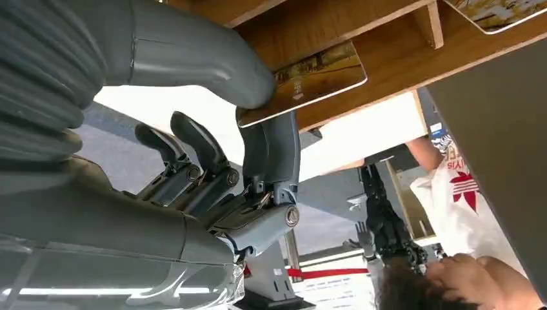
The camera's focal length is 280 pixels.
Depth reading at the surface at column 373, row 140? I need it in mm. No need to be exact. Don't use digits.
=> Four hundred ninety-eight millimetres.
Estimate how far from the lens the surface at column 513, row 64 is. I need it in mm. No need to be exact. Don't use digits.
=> Two hundred eighteen millimetres.
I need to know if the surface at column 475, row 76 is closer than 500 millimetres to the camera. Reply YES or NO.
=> YES.
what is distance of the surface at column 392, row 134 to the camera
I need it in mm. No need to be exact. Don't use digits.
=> Four hundred eighty millimetres.
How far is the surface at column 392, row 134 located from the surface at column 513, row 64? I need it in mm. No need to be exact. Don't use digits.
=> Two hundred sixty-four millimetres.
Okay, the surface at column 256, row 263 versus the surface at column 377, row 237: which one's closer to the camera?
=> The surface at column 256, row 263.
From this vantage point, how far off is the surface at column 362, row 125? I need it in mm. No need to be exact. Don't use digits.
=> Four hundred forty-nine millimetres.
